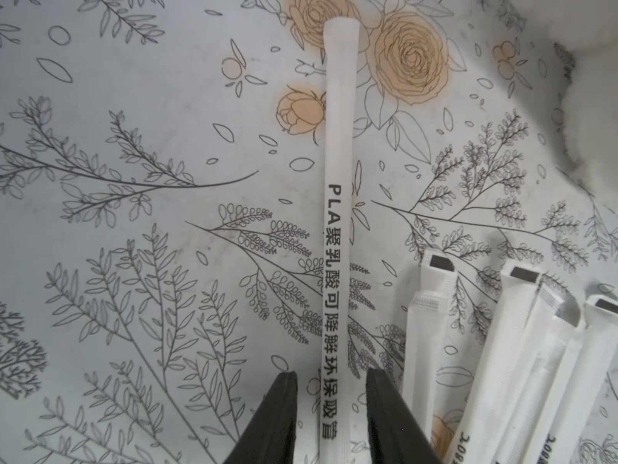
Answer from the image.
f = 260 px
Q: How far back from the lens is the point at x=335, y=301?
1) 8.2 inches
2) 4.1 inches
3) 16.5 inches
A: 2) 4.1 inches
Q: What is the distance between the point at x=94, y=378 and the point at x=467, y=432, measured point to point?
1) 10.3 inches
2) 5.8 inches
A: 2) 5.8 inches
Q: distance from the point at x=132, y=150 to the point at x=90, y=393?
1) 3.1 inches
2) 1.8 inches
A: 1) 3.1 inches
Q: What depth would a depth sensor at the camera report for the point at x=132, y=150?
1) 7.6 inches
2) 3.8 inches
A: 2) 3.8 inches
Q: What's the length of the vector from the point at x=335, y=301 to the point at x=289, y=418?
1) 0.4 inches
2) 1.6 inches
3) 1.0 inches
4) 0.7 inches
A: 2) 1.6 inches
